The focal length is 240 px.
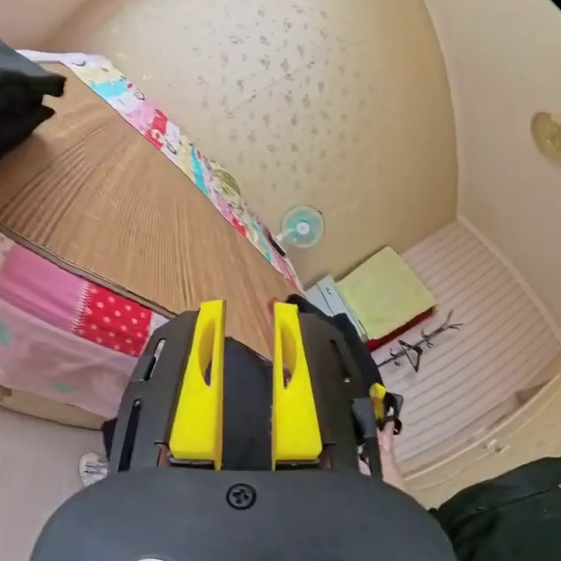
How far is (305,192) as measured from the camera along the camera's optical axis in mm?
2335

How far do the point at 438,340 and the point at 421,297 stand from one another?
2.058 feet

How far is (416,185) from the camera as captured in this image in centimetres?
268.7

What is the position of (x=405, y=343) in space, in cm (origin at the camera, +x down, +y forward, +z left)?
(78.2, 290.1, -167.4)

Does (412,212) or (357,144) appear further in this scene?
(412,212)

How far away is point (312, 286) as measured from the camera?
11.043ft

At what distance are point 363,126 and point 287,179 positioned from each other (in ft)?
2.964

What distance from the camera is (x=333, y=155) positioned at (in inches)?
83.80

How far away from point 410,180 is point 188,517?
3291mm

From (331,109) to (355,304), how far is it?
2312 millimetres

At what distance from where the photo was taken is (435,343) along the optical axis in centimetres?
274.9

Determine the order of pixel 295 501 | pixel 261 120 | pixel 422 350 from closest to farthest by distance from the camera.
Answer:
pixel 295 501 < pixel 261 120 < pixel 422 350

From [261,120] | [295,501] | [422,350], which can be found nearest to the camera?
[295,501]

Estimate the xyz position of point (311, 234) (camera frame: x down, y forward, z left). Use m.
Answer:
(-0.456, 2.386, -0.313)

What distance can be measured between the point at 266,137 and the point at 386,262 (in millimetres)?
2275

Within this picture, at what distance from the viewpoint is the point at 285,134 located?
1.852 m

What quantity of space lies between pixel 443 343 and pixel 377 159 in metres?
2.352

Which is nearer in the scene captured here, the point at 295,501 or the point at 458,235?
the point at 295,501

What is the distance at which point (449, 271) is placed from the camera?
10.017 feet

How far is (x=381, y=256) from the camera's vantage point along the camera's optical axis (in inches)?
128.40

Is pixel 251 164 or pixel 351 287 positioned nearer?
pixel 251 164

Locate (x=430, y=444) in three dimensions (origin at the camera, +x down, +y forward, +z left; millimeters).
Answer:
(1917, 2219, -1925)

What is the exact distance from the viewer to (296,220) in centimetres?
232.0
